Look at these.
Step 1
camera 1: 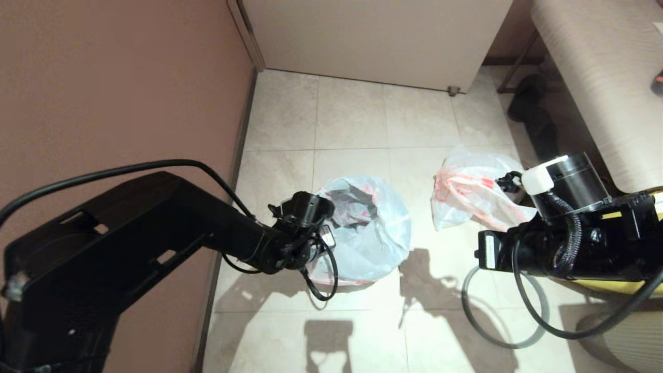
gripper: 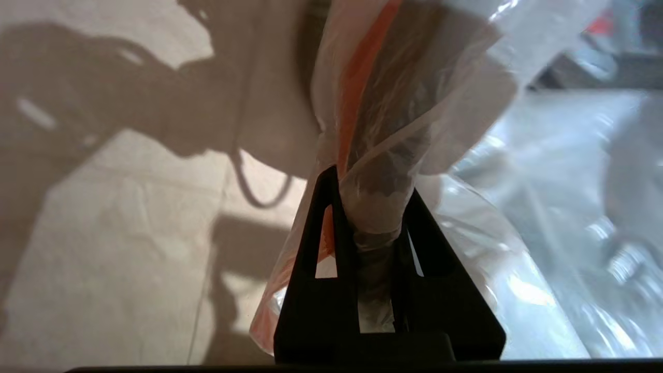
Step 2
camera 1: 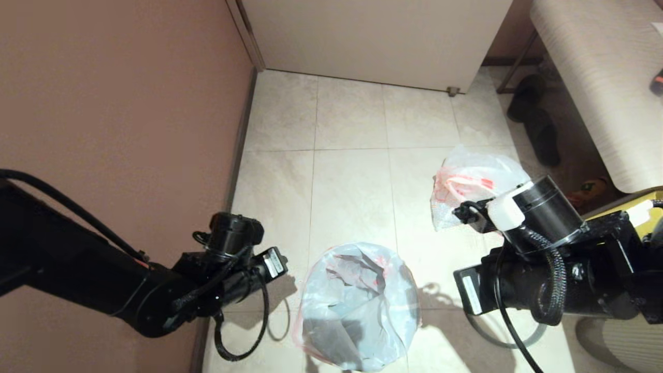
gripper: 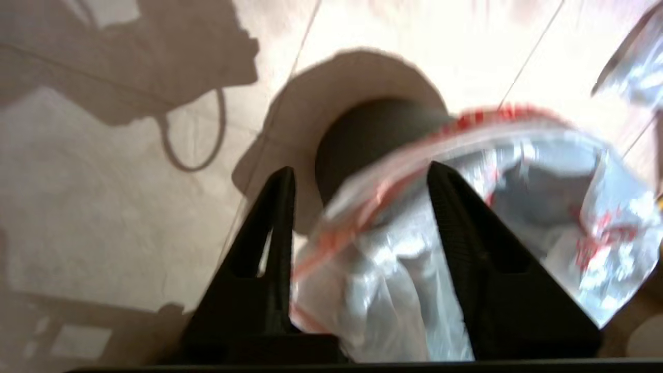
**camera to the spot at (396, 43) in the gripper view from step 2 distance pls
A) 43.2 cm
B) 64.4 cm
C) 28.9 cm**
A) 43.2 cm

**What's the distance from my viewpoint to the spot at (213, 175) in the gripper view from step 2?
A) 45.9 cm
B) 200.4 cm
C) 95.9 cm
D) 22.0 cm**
A) 45.9 cm

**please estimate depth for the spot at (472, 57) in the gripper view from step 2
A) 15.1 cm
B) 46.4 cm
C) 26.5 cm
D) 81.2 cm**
B) 46.4 cm

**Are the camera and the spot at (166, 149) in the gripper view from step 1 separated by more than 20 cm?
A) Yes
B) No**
A) Yes

